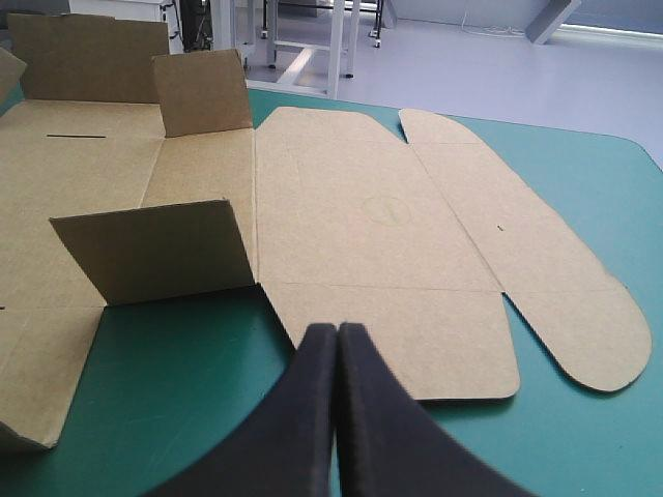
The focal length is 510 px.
Q: Could you check which is nearer to the camera, the box at 394,217 or point 511,466? Use a full sentence.
A: Comparing the box at 394,217 with point 511,466, the nearer to the camera is point 511,466.
Q: What distance separates point 275,225 from the camera? In cm, please. Use a full sentence.
A: From where the picture was taken, point 275,225 is about 43 cm away.
Q: Point 511,466 and the box at 394,217: distance? In cm, please. Use a full sentence.
A: Between point 511,466 and the box at 394,217, the distance is 24 cm.
Q: farther from camera: point 577,199 than point 588,402? Answer yes or no.
A: yes
Q: In this image, is point 530,104 over 400 cm away from the camera? Answer yes or no.
A: no
Q: distance from camera to point 421,189? In cm, please. Use a full sentence.
A: Measured from the camera, point 421,189 is 51 cm away.
